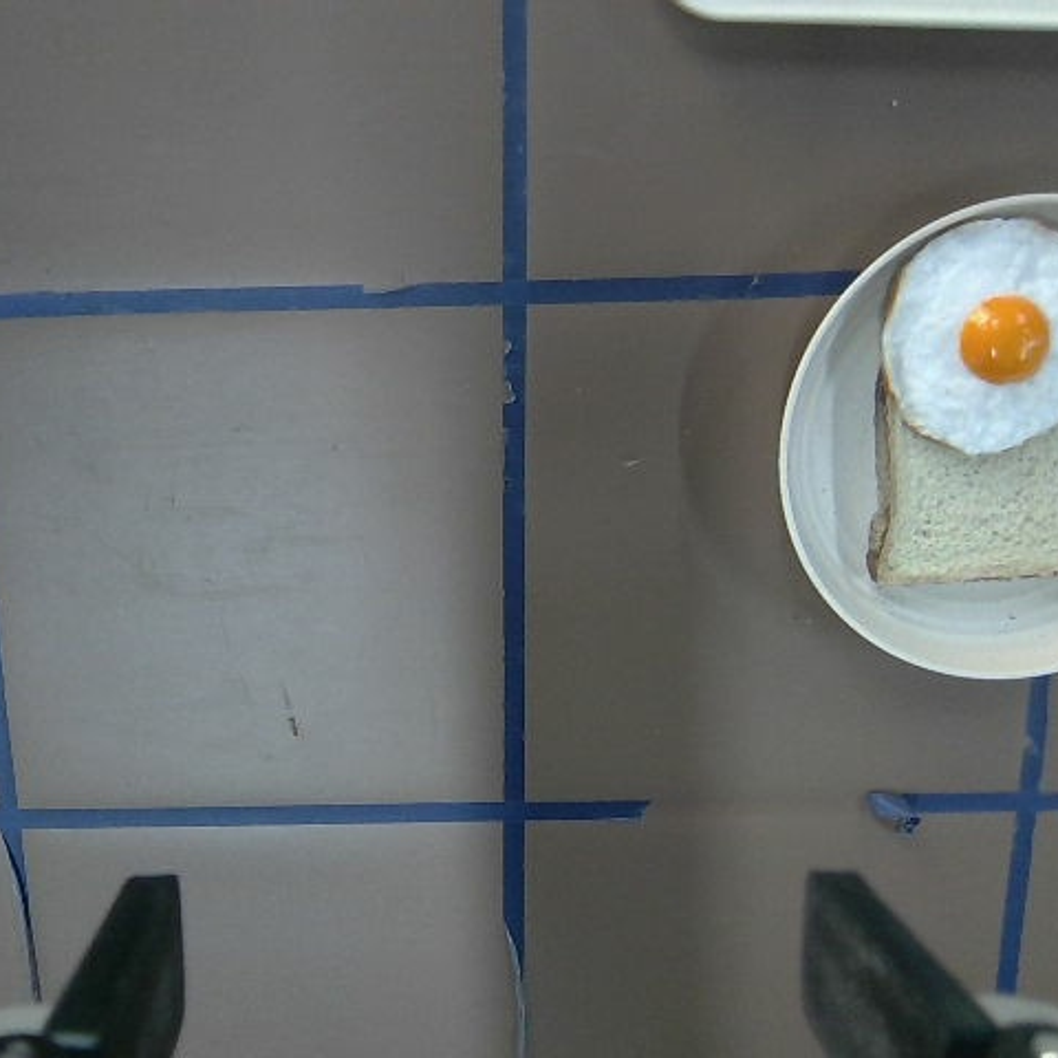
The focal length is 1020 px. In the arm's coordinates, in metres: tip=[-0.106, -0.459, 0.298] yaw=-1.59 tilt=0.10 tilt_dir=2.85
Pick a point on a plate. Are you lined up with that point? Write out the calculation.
Plate: at (995, 629)
Going straight down, the gripper lands at: (449, 527)
Gap right in the image ≈ 0.243 m
Gap up in the image ≈ -0.047 m
Image right, in the arm's axes = (cos(yaw), sin(yaw)) = (cos(-1.59), sin(-1.59)) = (-0.019, -1.000)
Image up, in the arm's axes = (-sin(yaw), cos(yaw)) = (1.000, -0.019)
Move = gap right · image right + gap up · image up = 0.243 · (-0.019, -1.000) + (-0.047) · (1.000, -0.019) = (-0.052, -0.242) m
New position = tip + move = (-0.106, -0.459) + (-0.052, -0.242) = (-0.158, -0.701) m
Length of the move = √((-0.052)² + (-0.242)²) = 0.248 m
Lined up (within 0.02 m)? 0.248 ≥ 0.02, so no
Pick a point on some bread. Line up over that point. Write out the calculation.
Bread: at (1019, 512)
Going straight down, the gripper lands at: (449, 527)
Gap right in the image ≈ 0.243 m
Gap up in the image ≈ 0.008 m
Image right, in the arm's axes = (cos(yaw), sin(yaw)) = (cos(-1.59), sin(-1.59)) = (-0.019, -1.000)
Image up, in the arm's axes = (-sin(yaw), cos(yaw)) = (1.000, -0.019)
Move = gap right · image right + gap up · image up = 0.243 · (-0.019, -1.000) + 0.008 · (1.000, -0.019) = (0.003, -0.243) m
New position = tip + move = (-0.106, -0.459) + (0.003, -0.243) = (-0.103, -0.702) m
Length of the move = √(0.003² + (-0.243)²) = 0.243 m
Lined up before the move (within 0.02 m)? 0.243 ≥ 0.02, so no
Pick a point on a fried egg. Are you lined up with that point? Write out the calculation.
Fried egg: at (995, 329)
Going straight down, the gripper lands at: (449, 527)
Gap right in the image ≈ 0.216 m
Gap up in the image ≈ 0.085 m
Image right, in the arm's axes = (cos(yaw), sin(yaw)) = (cos(-1.59), sin(-1.59)) = (-0.019, -1.000)
Image up, in the arm's axes = (-sin(yaw), cos(yaw)) = (1.000, -0.019)
Move = gap right · image right + gap up · image up = 0.216 · (-0.019, -1.000) + 0.085 · (1.000, -0.019) = (0.081, -0.218) m
New position = tip + move = (-0.106, -0.459) + (0.081, -0.218) = (-0.025, -0.677) m
Length of the move = √(0.081² + (-0.218)²) = 0.233 m
Lined up (within 0.02 m)? 0.233 ≥ 0.02, so no
